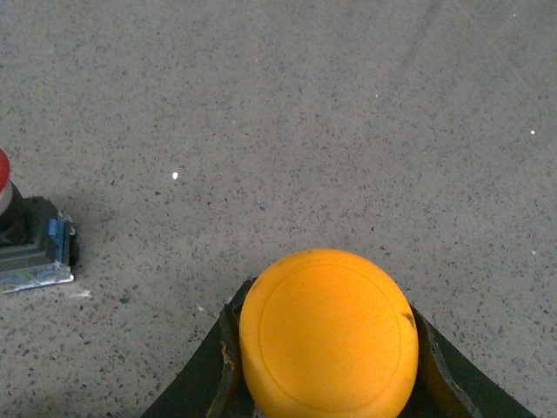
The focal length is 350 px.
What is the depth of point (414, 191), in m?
0.238
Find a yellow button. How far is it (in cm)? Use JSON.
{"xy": [329, 335], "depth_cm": 7.0}
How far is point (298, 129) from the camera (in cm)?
25.5
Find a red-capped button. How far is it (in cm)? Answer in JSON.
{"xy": [27, 239], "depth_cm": 13.8}
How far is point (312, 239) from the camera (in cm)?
20.5
